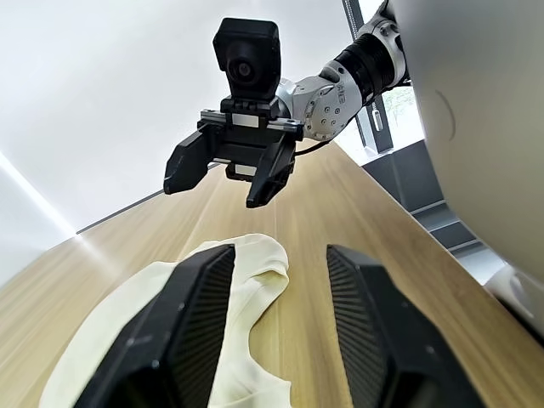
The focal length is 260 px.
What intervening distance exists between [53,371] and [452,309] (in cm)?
36.2

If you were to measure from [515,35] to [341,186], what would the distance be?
24.9 cm

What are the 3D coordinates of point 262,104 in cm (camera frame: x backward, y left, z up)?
(-22.5, 1.2, 10.3)

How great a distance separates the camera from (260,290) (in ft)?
0.737

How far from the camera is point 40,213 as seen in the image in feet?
2.546

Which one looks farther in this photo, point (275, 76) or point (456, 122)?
point (275, 76)

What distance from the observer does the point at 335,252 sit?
0.307 feet

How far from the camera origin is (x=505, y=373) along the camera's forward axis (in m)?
0.118

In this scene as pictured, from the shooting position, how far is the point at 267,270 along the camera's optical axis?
23.6 cm

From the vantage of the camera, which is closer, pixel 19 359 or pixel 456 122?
pixel 456 122

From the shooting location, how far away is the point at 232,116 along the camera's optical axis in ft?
0.731

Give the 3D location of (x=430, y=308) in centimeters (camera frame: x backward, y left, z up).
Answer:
(-15.8, -9.4, -5.3)

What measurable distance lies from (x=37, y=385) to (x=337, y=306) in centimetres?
33.9

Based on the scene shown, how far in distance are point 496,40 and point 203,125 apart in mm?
195

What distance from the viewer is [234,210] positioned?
0.412 metres

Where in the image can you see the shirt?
(128, 315)

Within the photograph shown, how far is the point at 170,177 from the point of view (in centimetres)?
17.9

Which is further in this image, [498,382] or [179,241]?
[179,241]
